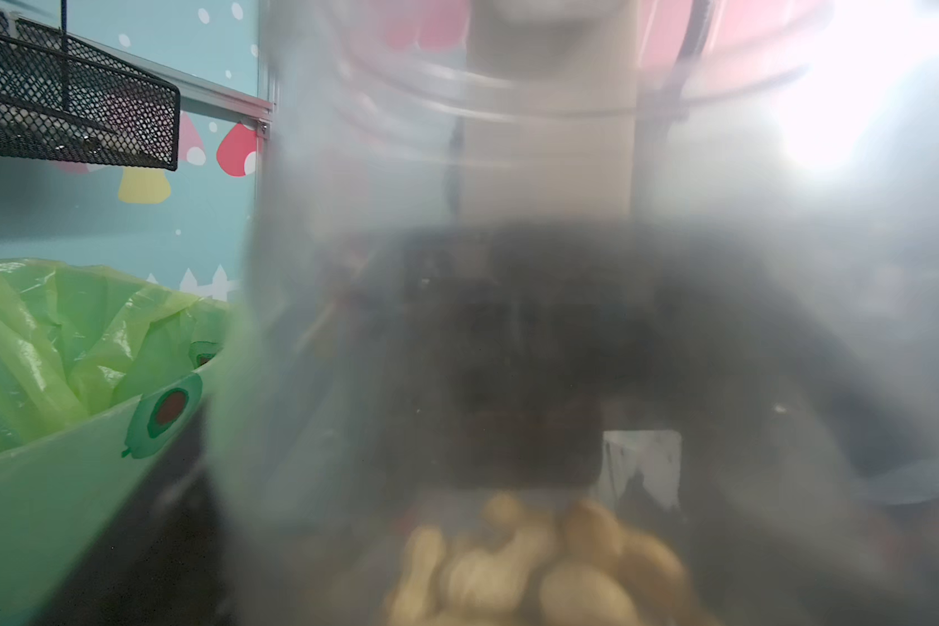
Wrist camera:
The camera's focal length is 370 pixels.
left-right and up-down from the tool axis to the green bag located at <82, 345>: 31 cm to the left; 5 cm down
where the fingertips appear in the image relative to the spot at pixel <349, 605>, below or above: above
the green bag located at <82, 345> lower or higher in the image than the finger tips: higher
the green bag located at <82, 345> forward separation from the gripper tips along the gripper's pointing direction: 18 cm
